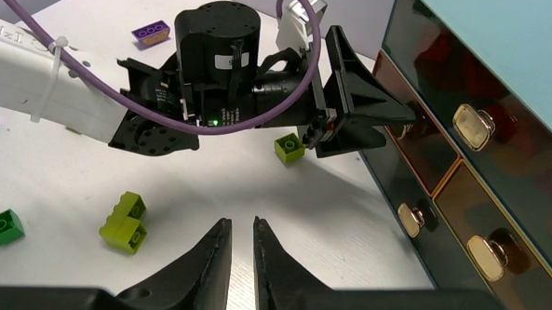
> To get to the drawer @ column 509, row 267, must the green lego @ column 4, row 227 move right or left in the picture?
Right
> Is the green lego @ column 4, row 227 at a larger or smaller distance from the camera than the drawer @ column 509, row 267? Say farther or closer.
Farther
